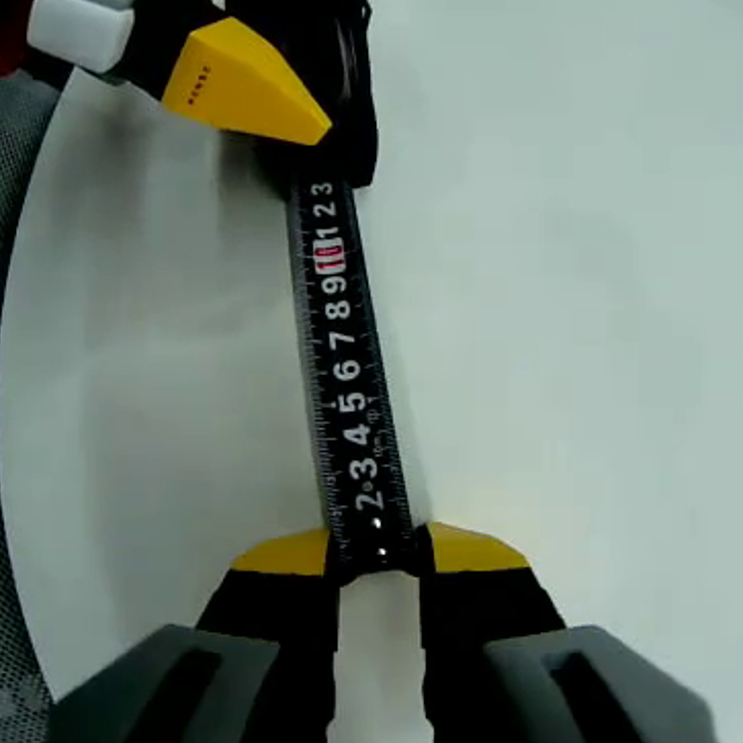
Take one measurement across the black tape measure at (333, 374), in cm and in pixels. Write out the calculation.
Real size ≈ 2.2 cm
Edges: (306, 378), (381, 368)
Apparent size = √((381 - 306)² + (378 - 368)²) = 76 px
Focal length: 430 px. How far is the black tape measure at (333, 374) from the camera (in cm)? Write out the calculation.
Distance = focal length × real size / apparent size = 430 × 2.2 / 76 = 12.4 cm
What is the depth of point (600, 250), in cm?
15.4
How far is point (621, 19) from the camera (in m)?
0.213
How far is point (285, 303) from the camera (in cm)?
15.1
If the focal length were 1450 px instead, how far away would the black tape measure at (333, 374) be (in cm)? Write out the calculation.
Distance = focal length × real size / apparent size = 1450 × 2.2 / 76 = 42.0 cm
